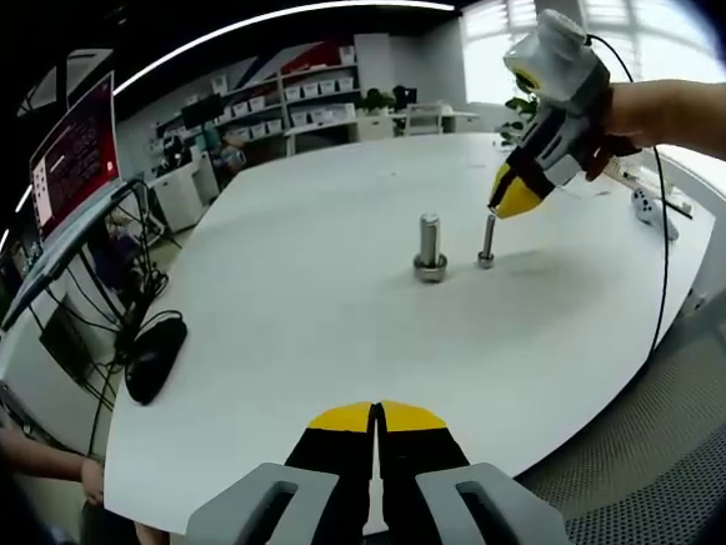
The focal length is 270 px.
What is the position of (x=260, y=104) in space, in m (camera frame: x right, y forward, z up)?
(-2.067, 4.239, 3.395)

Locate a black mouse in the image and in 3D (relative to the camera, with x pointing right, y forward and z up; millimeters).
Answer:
(154,354), at (-221, 204, -82)

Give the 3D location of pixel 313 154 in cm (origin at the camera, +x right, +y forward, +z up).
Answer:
(-20.4, 98.6, 48.0)

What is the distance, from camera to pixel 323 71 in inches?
162.02

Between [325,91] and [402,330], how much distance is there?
18.231 feet

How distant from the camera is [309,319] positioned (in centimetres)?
24.9

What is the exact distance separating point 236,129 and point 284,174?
5.025 m

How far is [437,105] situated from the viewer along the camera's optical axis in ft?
8.647

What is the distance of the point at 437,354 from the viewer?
197 mm

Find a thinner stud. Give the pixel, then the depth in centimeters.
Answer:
(487, 241), 25.6 centimeters

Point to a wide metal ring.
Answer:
(429, 270)

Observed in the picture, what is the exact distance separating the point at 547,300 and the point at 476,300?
0.079 meters

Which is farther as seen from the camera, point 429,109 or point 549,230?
point 429,109

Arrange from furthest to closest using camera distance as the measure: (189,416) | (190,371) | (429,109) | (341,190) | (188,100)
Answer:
(188,100)
(429,109)
(341,190)
(190,371)
(189,416)

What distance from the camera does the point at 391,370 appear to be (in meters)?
0.191

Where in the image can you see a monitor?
[75,156]

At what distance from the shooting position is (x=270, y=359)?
21.5 centimetres

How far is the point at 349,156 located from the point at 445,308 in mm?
736

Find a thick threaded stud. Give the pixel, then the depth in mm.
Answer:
[429, 238], 250 mm

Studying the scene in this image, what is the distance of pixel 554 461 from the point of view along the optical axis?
0.344 ft

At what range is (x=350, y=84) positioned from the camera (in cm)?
430.4

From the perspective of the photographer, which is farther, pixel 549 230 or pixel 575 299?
pixel 549 230

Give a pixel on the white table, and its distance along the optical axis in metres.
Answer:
[306,294], 0.281 metres
